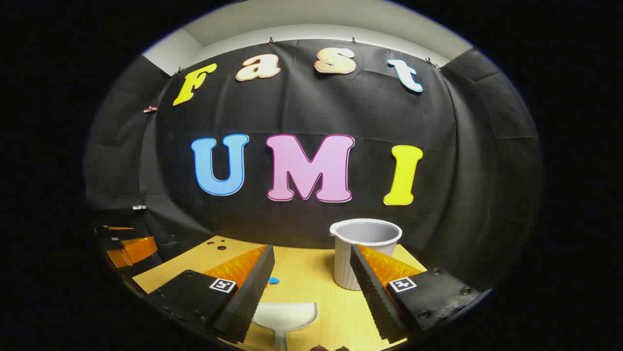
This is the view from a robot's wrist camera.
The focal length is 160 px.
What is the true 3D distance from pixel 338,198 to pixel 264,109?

502 mm.

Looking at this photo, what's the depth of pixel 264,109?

547 mm.

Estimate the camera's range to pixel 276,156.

573 mm.

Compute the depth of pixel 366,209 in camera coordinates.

613 mm.

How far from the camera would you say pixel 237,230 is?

636 mm.

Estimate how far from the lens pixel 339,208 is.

616 mm.

